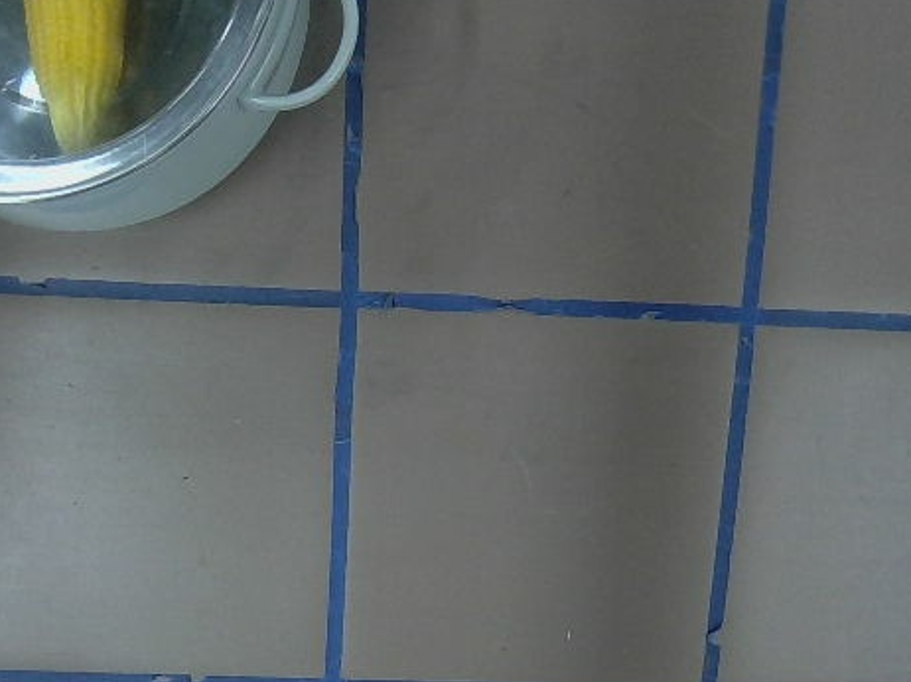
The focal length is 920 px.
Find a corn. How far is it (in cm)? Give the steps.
Pixel: (75, 10)
Opposite edges: (34, 63), (123, 63)
Size in pixels = 123 − 34 = 89 px
Actual size ≈ 4.1 cm
Depth = focal length × actual size ÷ size in pixels = 920 × 4.1 ÷ 89 = 42.4 cm
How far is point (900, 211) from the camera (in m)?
0.534
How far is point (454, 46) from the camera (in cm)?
51.3
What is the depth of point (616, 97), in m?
0.520
